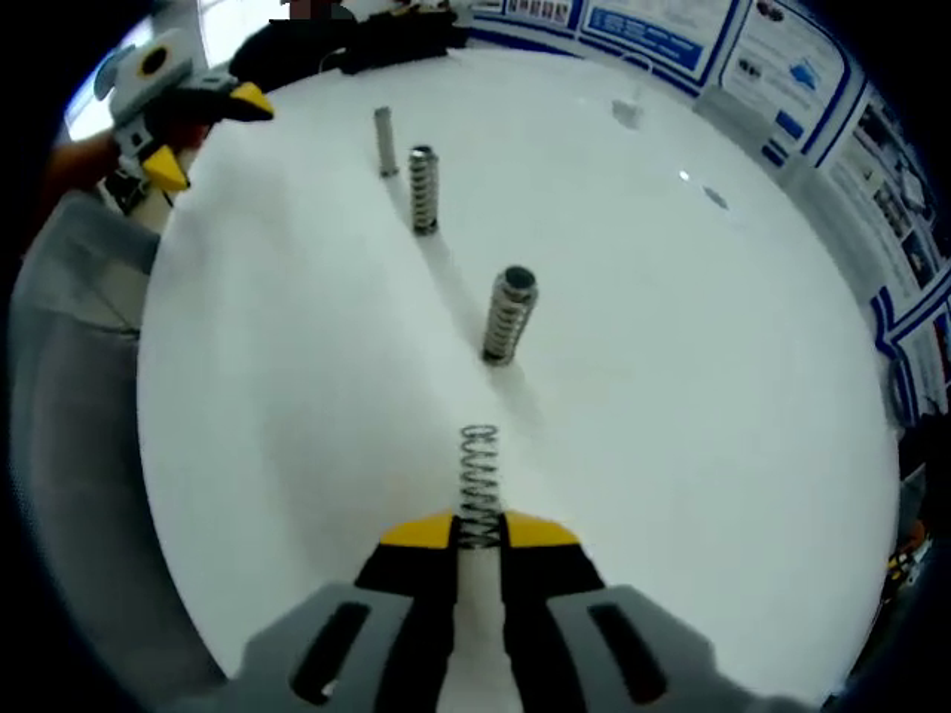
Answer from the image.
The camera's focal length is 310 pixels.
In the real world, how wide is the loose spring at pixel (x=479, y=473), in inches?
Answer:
0.7 inches
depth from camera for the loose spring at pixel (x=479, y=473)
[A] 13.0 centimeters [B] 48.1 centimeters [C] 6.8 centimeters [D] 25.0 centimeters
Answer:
[A]
